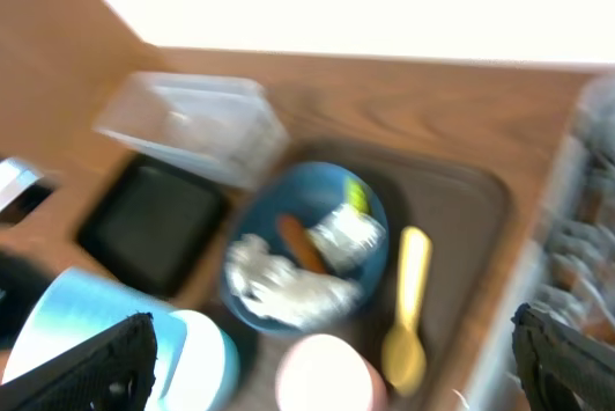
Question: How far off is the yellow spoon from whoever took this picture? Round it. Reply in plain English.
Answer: The camera is 14 inches from the yellow spoon.

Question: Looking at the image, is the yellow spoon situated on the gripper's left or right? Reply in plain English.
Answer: I'd say right.

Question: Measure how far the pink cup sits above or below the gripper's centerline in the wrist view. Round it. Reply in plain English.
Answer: I'd say 7 inches down.

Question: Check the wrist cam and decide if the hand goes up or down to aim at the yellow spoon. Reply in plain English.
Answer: Needs to go down.

